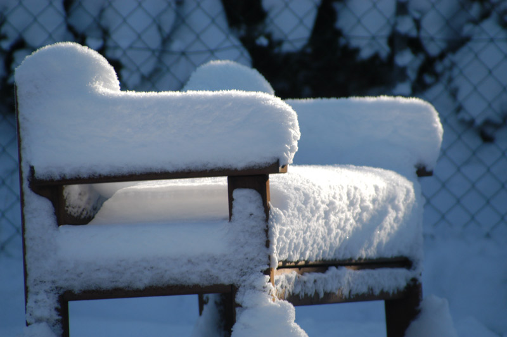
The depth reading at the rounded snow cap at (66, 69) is 4.9 feet.
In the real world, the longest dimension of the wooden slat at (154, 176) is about 1.7 feet.
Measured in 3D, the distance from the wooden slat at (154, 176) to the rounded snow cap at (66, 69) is 1.0 feet.
